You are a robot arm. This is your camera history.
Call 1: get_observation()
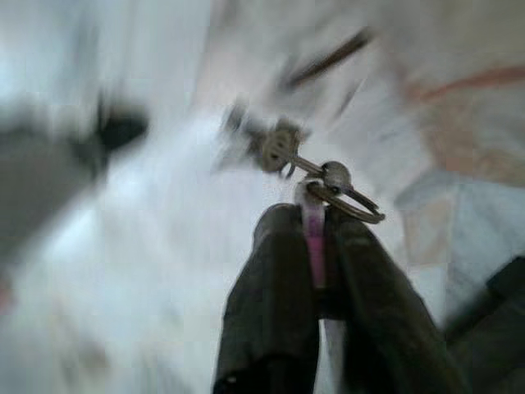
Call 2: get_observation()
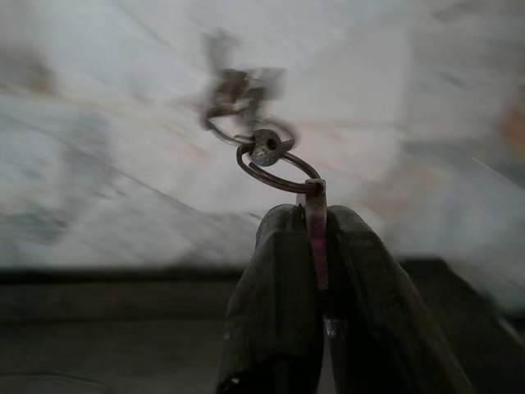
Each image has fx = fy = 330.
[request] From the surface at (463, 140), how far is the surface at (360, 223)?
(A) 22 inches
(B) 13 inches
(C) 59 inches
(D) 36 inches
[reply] D
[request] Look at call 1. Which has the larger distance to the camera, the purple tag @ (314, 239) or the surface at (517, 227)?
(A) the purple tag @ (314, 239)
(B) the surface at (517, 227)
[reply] B
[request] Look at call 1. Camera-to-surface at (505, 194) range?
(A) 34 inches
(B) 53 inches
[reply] A
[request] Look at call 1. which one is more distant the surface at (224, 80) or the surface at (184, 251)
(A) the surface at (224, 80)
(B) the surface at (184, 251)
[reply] B
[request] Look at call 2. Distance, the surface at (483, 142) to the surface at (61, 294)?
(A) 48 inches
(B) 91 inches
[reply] A
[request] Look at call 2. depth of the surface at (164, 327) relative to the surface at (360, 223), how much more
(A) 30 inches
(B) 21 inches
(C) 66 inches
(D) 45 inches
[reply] A
